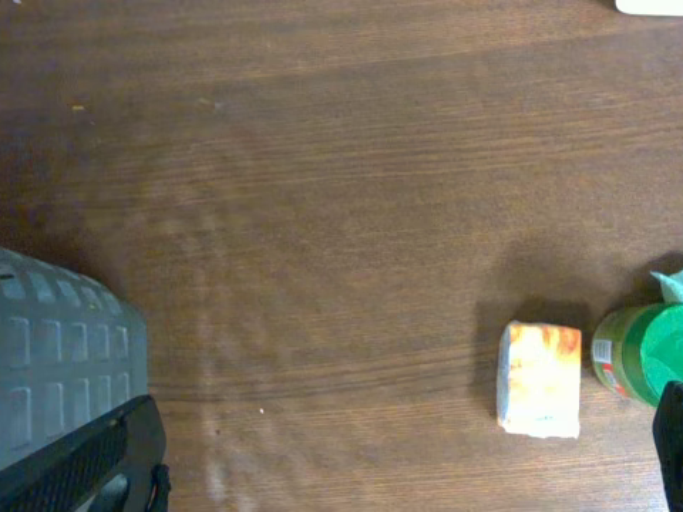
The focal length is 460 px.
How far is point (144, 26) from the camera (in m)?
0.415
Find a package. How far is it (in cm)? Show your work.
Position in the image: (541, 346)
Edge pixels: (537, 435), (540, 324)
Apparent size = √((540 − 537)² + (435 − 324)²) = 111 px
True size ≈ 7.5 cm
Depth = focal length × true size ÷ apparent size = 460 × 7.5 ÷ 111 = 31.1 cm
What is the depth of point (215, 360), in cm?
36.1
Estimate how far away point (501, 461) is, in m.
0.339
